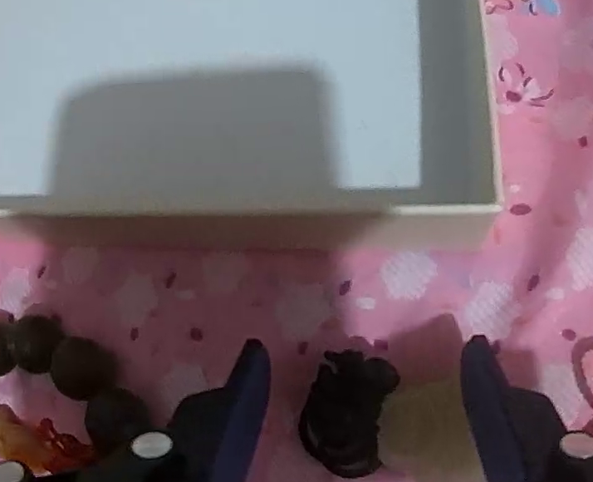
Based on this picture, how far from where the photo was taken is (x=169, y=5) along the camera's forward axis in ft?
0.617

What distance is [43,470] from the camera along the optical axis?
13.6cm

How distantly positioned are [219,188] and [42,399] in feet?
0.299

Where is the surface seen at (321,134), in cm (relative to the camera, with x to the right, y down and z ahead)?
(0.8, -3.3, 15.6)

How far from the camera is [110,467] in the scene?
77mm

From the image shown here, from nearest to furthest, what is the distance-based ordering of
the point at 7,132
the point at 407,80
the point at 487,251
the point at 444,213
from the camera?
the point at 444,213 → the point at 487,251 → the point at 407,80 → the point at 7,132

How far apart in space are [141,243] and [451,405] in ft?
0.326

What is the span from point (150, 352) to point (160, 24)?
12.5 centimetres

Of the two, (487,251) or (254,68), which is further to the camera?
(254,68)

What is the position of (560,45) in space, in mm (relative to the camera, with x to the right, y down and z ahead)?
(88, -66, 147)

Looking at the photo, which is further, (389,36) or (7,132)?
(7,132)

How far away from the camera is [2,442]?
0.141m

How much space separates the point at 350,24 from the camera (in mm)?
167

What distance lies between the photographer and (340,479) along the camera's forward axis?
0.406ft

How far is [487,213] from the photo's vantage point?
0.106 metres

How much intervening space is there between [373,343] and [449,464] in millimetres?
38

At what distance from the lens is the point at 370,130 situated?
15.3 centimetres

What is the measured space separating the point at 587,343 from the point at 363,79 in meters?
0.106

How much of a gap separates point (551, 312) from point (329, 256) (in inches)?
2.49

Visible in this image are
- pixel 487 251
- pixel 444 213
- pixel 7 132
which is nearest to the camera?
pixel 444 213

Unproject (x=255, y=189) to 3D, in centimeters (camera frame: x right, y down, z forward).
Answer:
(-1.3, -1.5, 15.4)

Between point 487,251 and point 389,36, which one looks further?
point 389,36

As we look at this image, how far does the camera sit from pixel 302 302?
14.1cm
